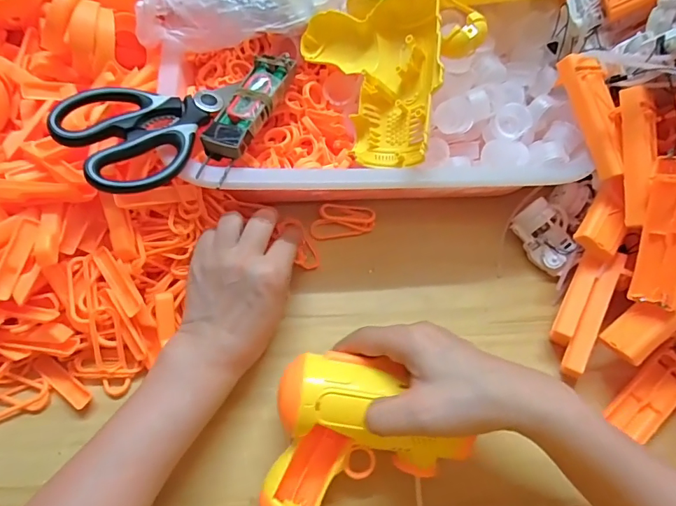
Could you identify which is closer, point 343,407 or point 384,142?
point 343,407

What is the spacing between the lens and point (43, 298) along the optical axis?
0.333m

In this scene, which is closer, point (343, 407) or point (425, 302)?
point (343, 407)

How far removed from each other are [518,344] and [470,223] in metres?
0.118

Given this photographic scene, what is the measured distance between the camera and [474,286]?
40.3 cm

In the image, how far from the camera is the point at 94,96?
1.022 ft

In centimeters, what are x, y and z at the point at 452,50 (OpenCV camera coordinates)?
(9.0, -16.0, 34.6)

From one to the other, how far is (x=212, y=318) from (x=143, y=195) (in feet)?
0.389

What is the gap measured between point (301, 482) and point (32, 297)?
244mm

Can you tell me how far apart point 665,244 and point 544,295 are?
10.4 cm

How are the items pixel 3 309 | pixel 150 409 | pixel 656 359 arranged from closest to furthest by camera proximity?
pixel 150 409, pixel 3 309, pixel 656 359

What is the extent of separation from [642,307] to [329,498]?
0.281 meters

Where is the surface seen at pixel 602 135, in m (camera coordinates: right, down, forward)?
(0.213, -0.095, 0.351)

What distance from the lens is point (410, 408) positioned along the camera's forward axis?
0.261 m

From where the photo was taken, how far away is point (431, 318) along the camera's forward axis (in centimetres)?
38.9

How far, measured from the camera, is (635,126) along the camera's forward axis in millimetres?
340

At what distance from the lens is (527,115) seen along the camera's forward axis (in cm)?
37.2

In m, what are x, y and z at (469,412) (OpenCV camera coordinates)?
(0.077, 0.093, 0.254)

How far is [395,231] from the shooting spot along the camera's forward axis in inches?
16.47

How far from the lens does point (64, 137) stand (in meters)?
0.293

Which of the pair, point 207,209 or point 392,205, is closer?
point 207,209

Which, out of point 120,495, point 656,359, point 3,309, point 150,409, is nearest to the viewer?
point 120,495

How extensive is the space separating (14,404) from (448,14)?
477mm
